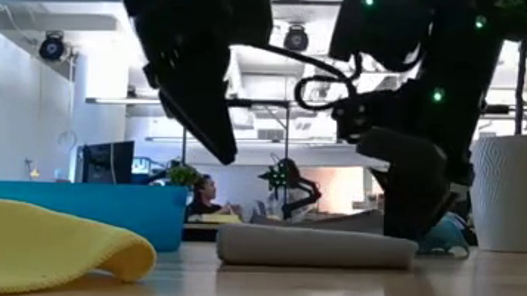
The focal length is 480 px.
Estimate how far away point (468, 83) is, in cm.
36.1
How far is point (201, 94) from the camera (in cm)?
36.3
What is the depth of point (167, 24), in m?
0.301
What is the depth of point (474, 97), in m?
0.357
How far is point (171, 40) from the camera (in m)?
0.368
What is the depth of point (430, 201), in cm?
35.7
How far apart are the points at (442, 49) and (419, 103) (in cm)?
4.4
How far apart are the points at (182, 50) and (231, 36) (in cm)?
8.0
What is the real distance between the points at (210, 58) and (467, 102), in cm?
19.3
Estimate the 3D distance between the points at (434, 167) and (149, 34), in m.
0.196
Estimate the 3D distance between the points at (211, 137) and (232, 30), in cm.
9.9
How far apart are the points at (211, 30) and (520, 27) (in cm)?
23.4
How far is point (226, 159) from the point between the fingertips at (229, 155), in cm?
1.5
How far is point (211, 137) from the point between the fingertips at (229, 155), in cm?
2.8
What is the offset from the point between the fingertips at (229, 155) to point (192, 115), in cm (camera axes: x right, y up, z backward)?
-2.5, 2.9, 2.8
